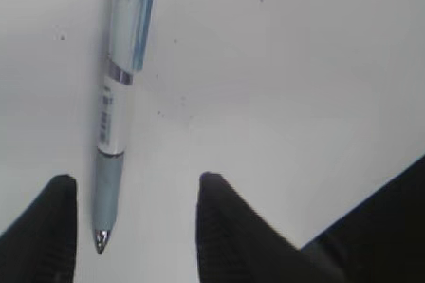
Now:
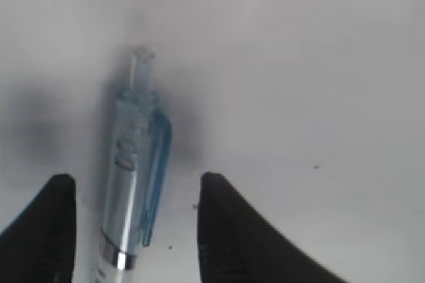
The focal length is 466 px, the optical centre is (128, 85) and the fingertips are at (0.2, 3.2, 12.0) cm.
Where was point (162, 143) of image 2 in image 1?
out of view
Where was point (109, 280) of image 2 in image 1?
[113, 93]
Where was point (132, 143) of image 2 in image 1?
out of view
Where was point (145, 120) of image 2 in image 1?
out of view
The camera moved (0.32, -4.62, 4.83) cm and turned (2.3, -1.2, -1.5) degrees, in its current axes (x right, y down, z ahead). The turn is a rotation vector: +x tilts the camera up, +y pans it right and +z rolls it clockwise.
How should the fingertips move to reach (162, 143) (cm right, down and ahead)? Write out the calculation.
Same point in image 1: out of view, so can't triangulate
Depth ≈ 12.3 cm
Right of the camera = (x - centre x) × depth / focal length = (162 - 128) × 12.3 / 466 = 0.9 cm
Down from the camera = (y - centre y) × depth / focal length = (143 - 85) × 12.3 / 466 = 1.5 cm
From the fingertips = (right, down, depth) - fingertips = (0.9, 1.5, 12.3) - (0.2, 3.2, 12.0) = (0.7, -1.7, 0.3) cm
Between the fingers? maybe
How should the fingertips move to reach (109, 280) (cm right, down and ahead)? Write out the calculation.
Same point in image 1: (113, 93)
Lens distortion: small
Without the rotation = (113, 93) rotated by (-2.3, 1.2, 1.5) degrees = (122, 111)
Disparity in y = 111 - 280 = -169 px
Pixels from centre = 111 - 85 = 26 px
Depth = (focal length × move down - pixels from centre × move ahead) / disparity = (466 × (-4.62) - 26 × 4.83) / (-169) = (-2152.92 - 125.58) / (-169) = -2278.5 / (-169) = 13.5 cm
Right of the camera = (x - centre x) × depth / focal length = (109 - 128) × 13.5 / 466 = -0.6 cm
Down from the camera = (y - centre y) × depth / focal length = (280 - 85) × 13.5 / 466 = 5.6 cm
From the fingertips = (right, down, depth) - fingertips = (-0.6, 5.6, 13.5) - (0.2, 3.2, 12.0) = (-0.8, 2.4, 1.5) cm
Between the fingers? no
